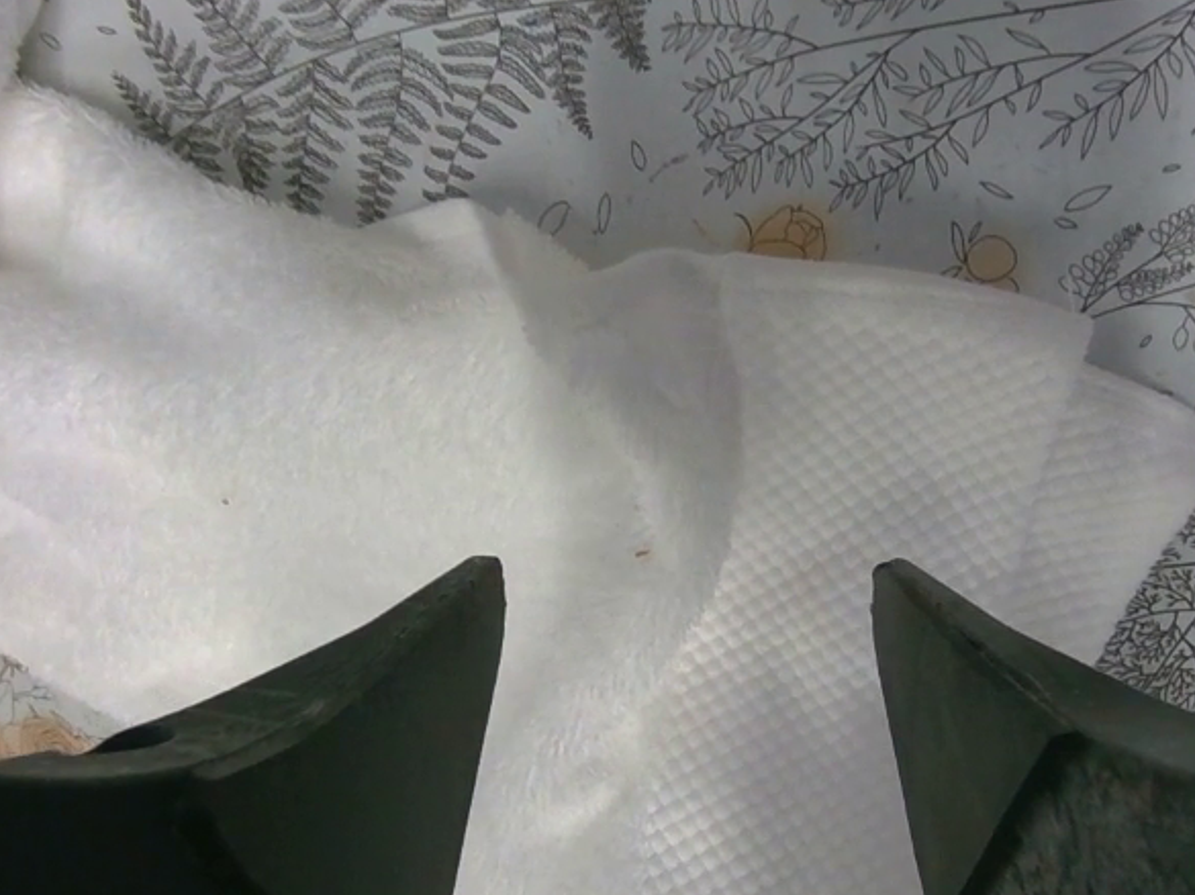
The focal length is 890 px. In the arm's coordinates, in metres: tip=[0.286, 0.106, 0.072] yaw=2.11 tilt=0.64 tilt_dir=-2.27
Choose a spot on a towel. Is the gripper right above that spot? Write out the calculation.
Towel: pixel (197, 407)
Going straight down, the gripper lands at: (746, 481)
Error right in the image ≈ -0.125 m
Error up in the image ≈ 0.015 m
Image right, in the arm's axes = (cos(yaw), sin(yaw)) = (cos(2.11), sin(2.11)) = (-0.513, 0.858)
Image up, in the arm's axes = (-sin(yaw), cos(yaw)) = (-0.858, -0.513)
Move = error right × image right + error up × image up = -0.125 × (-0.513, 0.858) + 0.015 × (-0.858, -0.513) = (0.051, -0.115) m
Goal = tip + move = (0.286, 0.106) + (0.051, -0.115) = (0.337, -0.009) m
Distance to move = √(0.051² + (-0.115)²) = 0.126 m
Lined up (within 0.02 m)? 0.126 ≥ 0.02, so no
